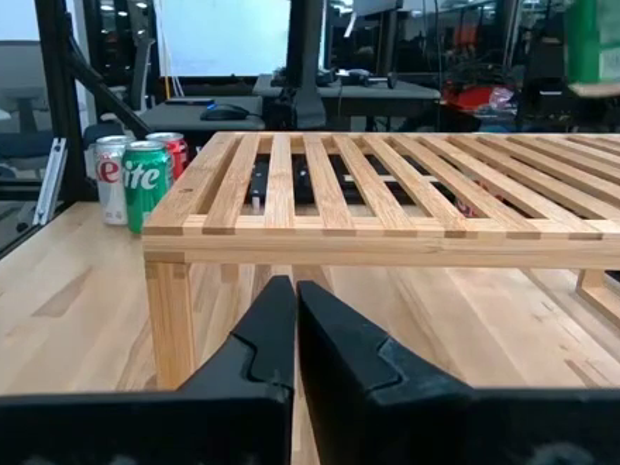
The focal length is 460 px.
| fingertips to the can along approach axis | 27.8 centimetres. |
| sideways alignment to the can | Right by 26.1 centimetres. |
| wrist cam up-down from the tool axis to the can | Up by 7.0 centimetres. |
